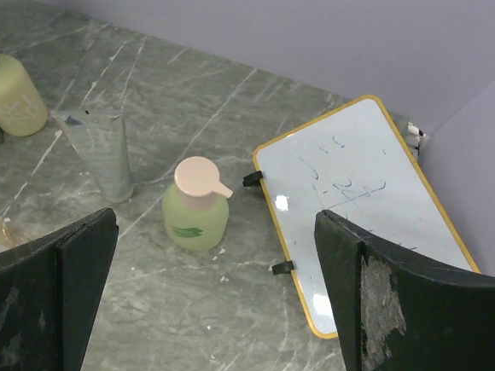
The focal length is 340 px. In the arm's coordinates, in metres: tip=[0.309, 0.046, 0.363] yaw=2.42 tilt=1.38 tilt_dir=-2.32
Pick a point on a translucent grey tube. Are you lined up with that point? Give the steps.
Translucent grey tube: pixel (96, 134)
Spot straight below the gripper: (199, 310)
Error right in the picture ≈ -0.132 m
Error up in the picture ≈ 0.169 m
Picture right, in the arm's axes = (cos(yaw), sin(yaw)) = (cos(2.42), sin(2.42)) = (-0.751, 0.661)
Picture up, in the arm's axes = (-sin(yaw), cos(yaw)) = (-0.661, -0.751)
Move = error right × picture right + error up × picture up = -0.132 × (-0.751, 0.661) + 0.169 × (-0.661, -0.751) = (-0.013, -0.214) m
Goal = tip + move = (0.309, 0.046) + (-0.013, -0.214) = (0.296, -0.168) m
Length of the move = √((-0.013)² + (-0.214)²) = 0.214 m
Lined up (within 0.02 m)? 0.214 ≥ 0.02, so no
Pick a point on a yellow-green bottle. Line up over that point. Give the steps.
Yellow-green bottle: pixel (196, 210)
Spot straight below the gripper: (199, 310)
Error right in the picture ≈ -0.011 m
Error up in the picture ≈ 0.090 m
Picture right, in the arm's axes = (cos(yaw), sin(yaw)) = (cos(2.42), sin(2.42)) = (-0.751, 0.661)
Picture up, in the arm's axes = (-sin(yaw), cos(yaw)) = (-0.661, -0.751)
Move = error right × picture right + error up × picture up = -0.011 × (-0.751, 0.661) + 0.090 × (-0.661, -0.751) = (-0.051, -0.075) m
Goal = tip + move = (0.309, 0.046) + (-0.051, -0.075) = (0.258, -0.029) m
Length of the move = √((-0.051)² + (-0.075)²) = 0.091 m
Lined up before the move (within 0.02 m)? 0.091 ≥ 0.02, so no
